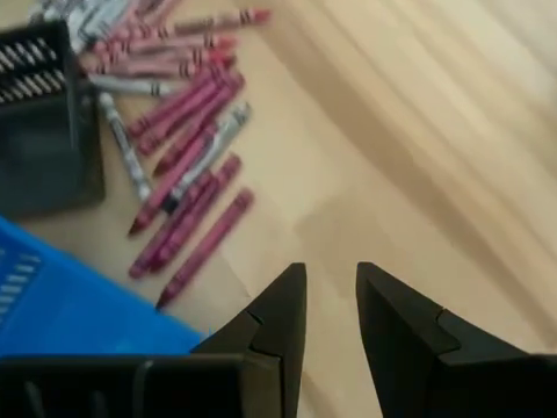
Which of the point at (x=296, y=310) and the point at (x=228, y=242) is at the greater distance from the camera? the point at (x=228, y=242)
Where along the depth axis is the point at (x=448, y=131), counting from the camera? 24.6 cm
Depth estimate for the point at (x=92, y=323), please. 23.8 cm
depth from camera for the point at (x=205, y=252) 23.9 cm
At what distance from the camera does the point at (x=279, y=58) appear? 27.1 cm
What's the as-the-crow-flies distance from the point at (x=266, y=100) to the point at (x=279, y=58)? 3.4 cm
